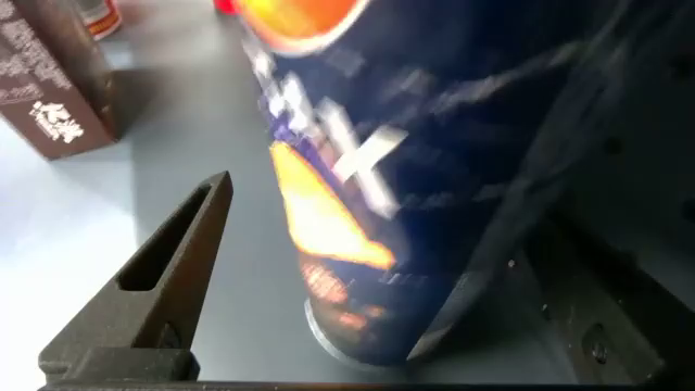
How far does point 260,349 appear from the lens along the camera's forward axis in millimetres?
159

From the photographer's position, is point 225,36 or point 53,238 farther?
point 225,36

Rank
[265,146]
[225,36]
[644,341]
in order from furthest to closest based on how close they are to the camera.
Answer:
[225,36]
[265,146]
[644,341]

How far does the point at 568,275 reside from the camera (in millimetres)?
87

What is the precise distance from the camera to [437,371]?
5.95 inches

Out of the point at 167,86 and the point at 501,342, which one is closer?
the point at 501,342

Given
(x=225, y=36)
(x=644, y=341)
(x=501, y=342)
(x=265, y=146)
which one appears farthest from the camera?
(x=225, y=36)

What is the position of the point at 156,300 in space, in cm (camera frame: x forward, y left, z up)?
(7.3, 3.9, -2.2)

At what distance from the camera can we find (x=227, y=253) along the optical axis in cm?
18.6

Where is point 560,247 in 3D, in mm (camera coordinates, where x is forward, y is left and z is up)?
(90, -55, -13)

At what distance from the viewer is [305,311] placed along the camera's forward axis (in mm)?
168

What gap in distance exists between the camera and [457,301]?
0.306 ft

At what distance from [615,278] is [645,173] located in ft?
0.121

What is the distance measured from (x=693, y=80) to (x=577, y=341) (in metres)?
0.064

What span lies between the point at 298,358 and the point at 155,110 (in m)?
0.197

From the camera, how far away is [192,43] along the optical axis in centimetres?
29.8

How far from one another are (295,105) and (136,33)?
0.331 meters

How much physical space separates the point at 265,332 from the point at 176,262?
3.72 inches

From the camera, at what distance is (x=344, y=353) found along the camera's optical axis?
15.3 cm

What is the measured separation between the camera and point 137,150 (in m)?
0.227

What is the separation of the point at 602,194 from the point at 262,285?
0.477 feet

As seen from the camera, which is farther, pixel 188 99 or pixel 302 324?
pixel 188 99

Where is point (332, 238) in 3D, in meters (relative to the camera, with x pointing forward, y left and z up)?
(0.082, 0.003, -0.010)
